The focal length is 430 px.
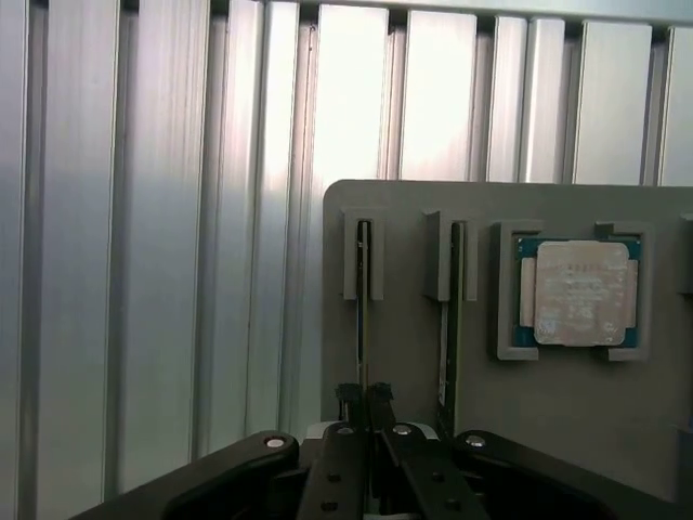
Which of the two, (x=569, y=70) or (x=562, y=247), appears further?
(x=569, y=70)

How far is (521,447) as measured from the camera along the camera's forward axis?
98 mm

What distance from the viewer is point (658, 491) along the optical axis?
189 mm

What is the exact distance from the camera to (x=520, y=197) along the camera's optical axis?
18.3 cm

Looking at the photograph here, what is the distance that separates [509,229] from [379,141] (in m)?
0.068

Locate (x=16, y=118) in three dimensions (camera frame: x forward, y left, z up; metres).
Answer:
(0.190, 0.148, 0.066)

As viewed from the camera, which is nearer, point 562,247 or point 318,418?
point 562,247

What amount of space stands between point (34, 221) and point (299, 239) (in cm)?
12.1

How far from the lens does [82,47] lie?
0.621 ft

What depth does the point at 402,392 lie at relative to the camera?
184mm

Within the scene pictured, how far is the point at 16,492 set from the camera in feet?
0.637

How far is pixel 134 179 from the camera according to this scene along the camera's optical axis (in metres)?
0.191

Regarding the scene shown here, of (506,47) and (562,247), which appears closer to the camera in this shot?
(562,247)

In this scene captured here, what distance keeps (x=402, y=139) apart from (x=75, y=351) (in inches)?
6.97

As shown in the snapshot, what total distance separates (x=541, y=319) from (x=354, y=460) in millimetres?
114

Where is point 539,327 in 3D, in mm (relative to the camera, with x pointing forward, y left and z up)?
(173, -79, -25)

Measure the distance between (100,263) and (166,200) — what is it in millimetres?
42

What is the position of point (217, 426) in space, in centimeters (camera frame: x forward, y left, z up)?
(19.4, 5.9, -7.4)

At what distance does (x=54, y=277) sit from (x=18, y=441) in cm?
7.7

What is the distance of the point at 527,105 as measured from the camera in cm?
19.2

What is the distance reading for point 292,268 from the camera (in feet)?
0.632
